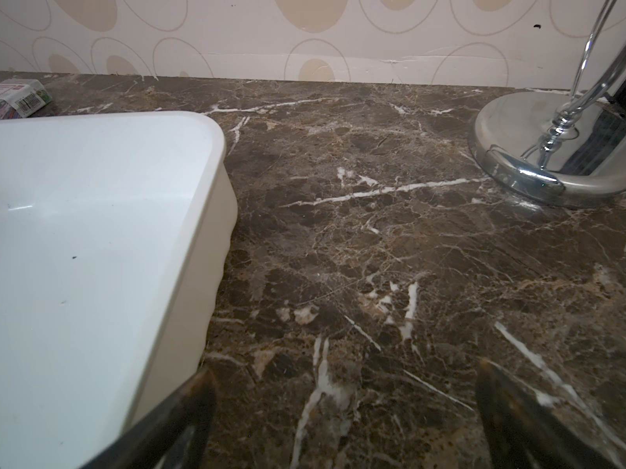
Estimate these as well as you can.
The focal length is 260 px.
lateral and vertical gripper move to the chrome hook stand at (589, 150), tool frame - Right: 21.0cm; up: 4.6cm.
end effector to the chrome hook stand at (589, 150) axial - 17.2cm.
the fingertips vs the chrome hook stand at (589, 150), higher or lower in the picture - Lower.
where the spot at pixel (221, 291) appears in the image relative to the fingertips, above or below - Above.
